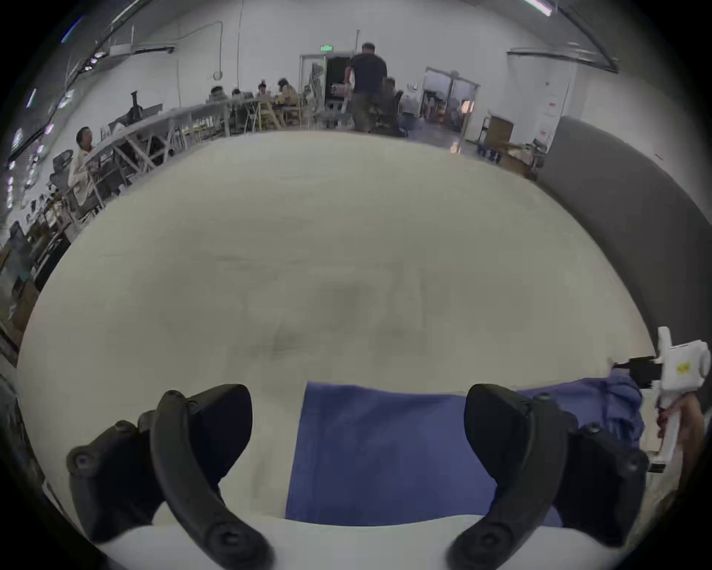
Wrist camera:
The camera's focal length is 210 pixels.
Query: Camera-wise, the surface at [211, 200] or the surface at [493, 267], which is closer? Answer in a sentence.
Result: Between the surface at [493, 267] and the surface at [211, 200], the nearer to the camera turns out to be the surface at [493, 267].
Query: Camera-wise, the surface at [235, 223] or the surface at [223, 358], which is closer? Answer in a sentence.
Result: Between the surface at [223, 358] and the surface at [235, 223], the nearer to the camera turns out to be the surface at [223, 358].
Query: Camera-wise, the surface at [394, 406] or the surface at [319, 103], which is closer? Answer in a sentence.
Result: Between the surface at [319, 103] and the surface at [394, 406], the nearer to the camera turns out to be the surface at [394, 406].
Query: Estimate, in the real 3D scene, the distance from the surface at [223, 358] to the surface at [477, 357]. Answer in a sentence.
Result: distance from the surface at [223, 358] to the surface at [477, 357] is roughly 23.6 cm
Query: Estimate how far from the lens the surface at [477, 357] is. Answer in a sentence.
Result: The estimated depth of the surface at [477, 357] from the camera is 17.7 cm.
Query: The surface at [235, 223] to the surface at [211, 200], how far? Answer in a sentence.
Result: Measured point to point, the surface at [235, 223] and the surface at [211, 200] are 13.7 cm apart.
Query: What's the 3D distance the surface at [319, 103] to the surface at [493, 267]? Answer in a sentence.
Result: The straight-line distance between the surface at [319, 103] and the surface at [493, 267] is 316.2 cm.
